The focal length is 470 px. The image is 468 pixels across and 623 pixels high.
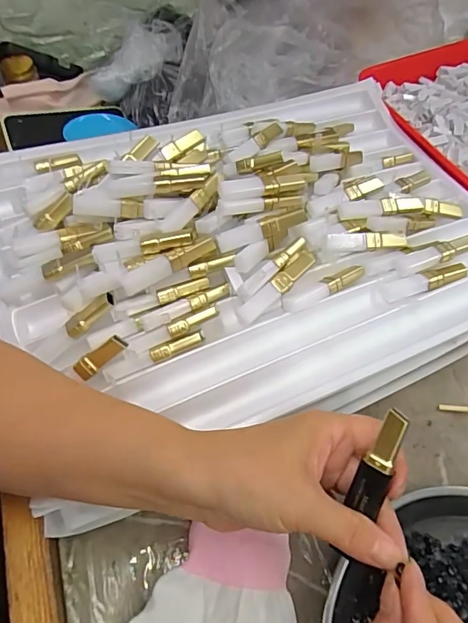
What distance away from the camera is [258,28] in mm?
537

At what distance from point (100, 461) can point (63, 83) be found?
568 millimetres

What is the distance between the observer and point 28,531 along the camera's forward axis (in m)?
0.333

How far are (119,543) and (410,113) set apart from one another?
51.8 cm

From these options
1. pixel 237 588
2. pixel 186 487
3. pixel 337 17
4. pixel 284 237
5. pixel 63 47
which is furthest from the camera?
pixel 63 47

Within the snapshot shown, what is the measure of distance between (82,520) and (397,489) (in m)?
0.212

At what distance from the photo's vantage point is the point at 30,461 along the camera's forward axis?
27.6cm

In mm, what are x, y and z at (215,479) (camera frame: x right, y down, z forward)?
(-9, 84, 242)

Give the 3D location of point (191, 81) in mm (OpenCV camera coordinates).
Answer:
(-50, -276, 545)

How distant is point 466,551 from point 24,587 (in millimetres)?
301

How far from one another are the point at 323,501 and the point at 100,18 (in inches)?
27.67

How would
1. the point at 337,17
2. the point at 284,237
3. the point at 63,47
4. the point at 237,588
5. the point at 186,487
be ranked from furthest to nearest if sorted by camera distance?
1. the point at 63,47
2. the point at 337,17
3. the point at 284,237
4. the point at 237,588
5. the point at 186,487

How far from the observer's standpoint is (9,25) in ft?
2.055

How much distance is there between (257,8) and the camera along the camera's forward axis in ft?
1.820

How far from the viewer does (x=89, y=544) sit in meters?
0.348

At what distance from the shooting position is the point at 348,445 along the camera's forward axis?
0.882 feet

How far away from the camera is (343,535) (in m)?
0.237

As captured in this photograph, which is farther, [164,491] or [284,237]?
[284,237]

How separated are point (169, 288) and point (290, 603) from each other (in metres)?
0.230

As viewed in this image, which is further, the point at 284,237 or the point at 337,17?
the point at 337,17

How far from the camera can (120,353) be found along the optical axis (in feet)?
1.099

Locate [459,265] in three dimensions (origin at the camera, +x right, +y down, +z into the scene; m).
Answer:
(0.185, -0.039, 0.375)

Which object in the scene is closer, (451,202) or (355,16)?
(451,202)
